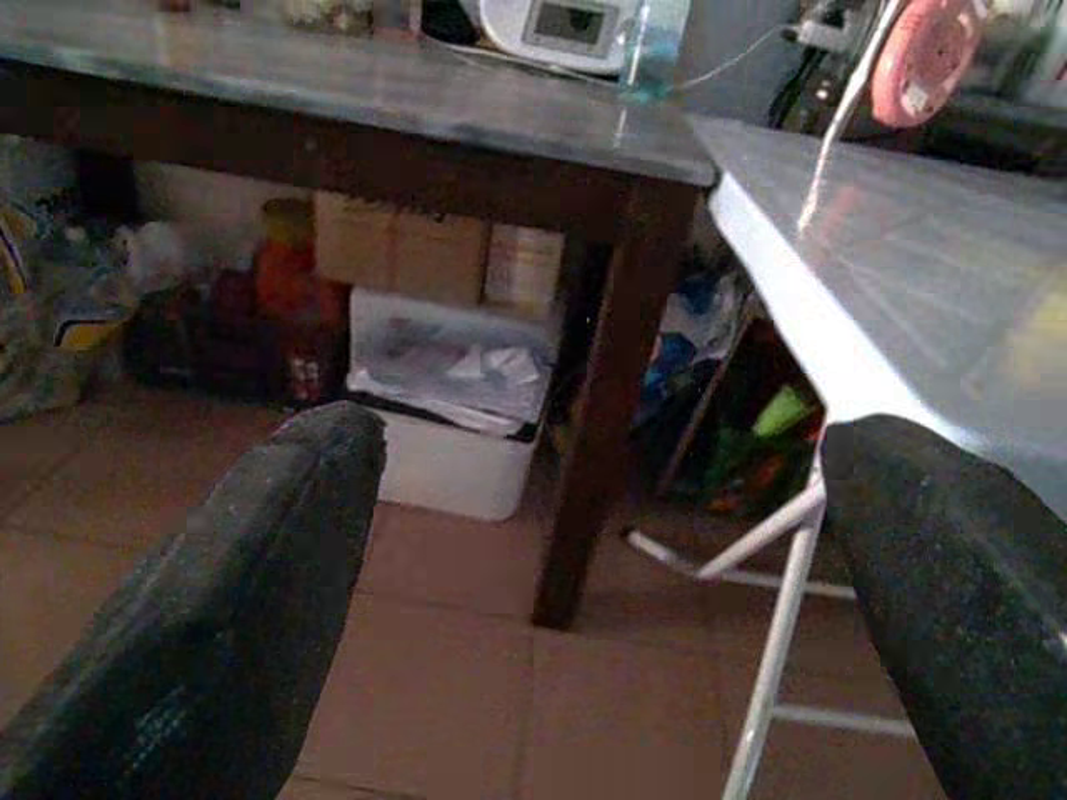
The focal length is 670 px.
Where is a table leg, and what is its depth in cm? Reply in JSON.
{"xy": [646, 257], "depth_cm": 68.3}
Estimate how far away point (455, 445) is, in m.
1.09
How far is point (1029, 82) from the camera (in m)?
0.88
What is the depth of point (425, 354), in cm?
111.7
